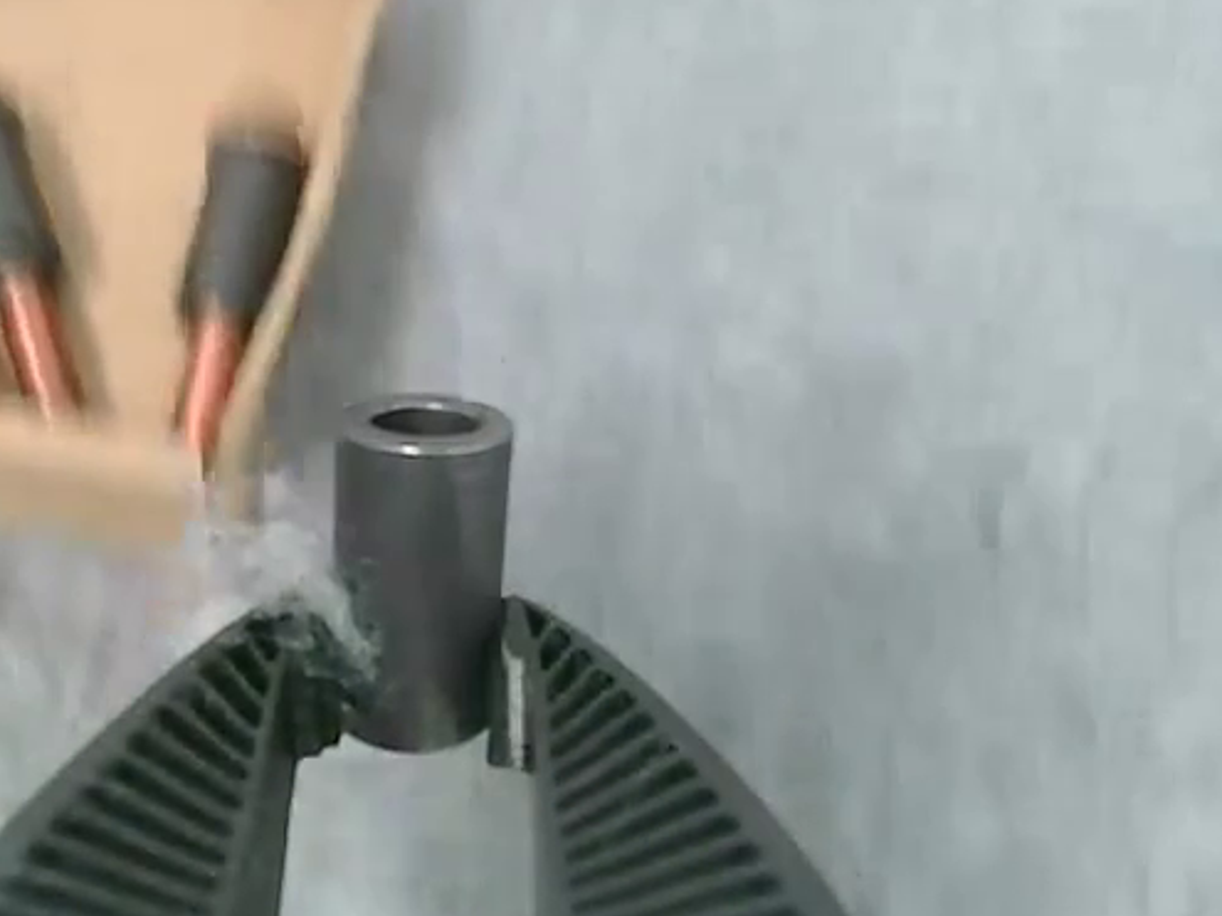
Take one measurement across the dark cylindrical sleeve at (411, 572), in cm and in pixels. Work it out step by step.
True size ≈ 1.8 cm
Edges: (335, 568), (502, 578)
Size in pixels = √((502 - 335)² + (578 - 568)²) = 167 px
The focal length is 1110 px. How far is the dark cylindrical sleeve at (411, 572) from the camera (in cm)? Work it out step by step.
Depth = focal length · true size / size in pixels = 1110 · 1.8 / 167 = 12.0 cm
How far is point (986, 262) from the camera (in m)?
0.266
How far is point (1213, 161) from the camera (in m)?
0.299
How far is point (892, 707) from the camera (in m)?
0.208
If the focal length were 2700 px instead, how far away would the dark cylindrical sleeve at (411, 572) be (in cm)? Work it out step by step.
Depth = focal length · true size / size in pixels = 2700 · 1.8 / 167 = 29.1 cm
